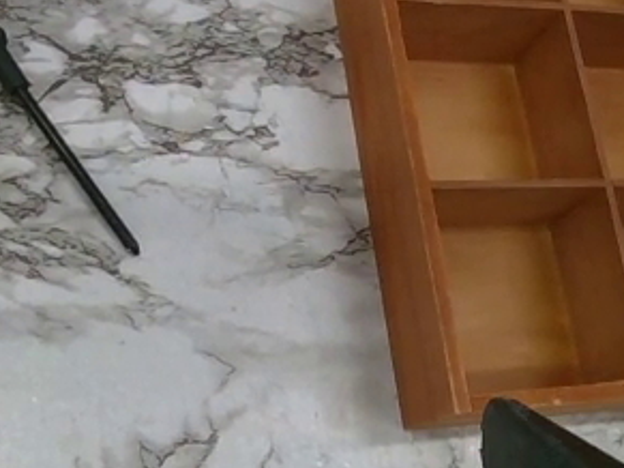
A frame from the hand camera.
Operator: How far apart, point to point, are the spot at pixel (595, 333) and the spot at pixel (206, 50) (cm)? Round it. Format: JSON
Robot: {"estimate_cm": 21}
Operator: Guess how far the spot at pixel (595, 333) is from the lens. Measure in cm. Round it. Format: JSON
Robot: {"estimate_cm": 37}
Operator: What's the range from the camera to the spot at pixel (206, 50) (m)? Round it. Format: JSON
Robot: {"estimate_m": 0.38}
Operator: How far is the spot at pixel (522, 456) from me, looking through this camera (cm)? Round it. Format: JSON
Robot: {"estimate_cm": 13}
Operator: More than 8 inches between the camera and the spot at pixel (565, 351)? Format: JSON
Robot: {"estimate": true}
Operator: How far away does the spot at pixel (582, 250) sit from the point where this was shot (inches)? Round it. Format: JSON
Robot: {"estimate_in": 15}
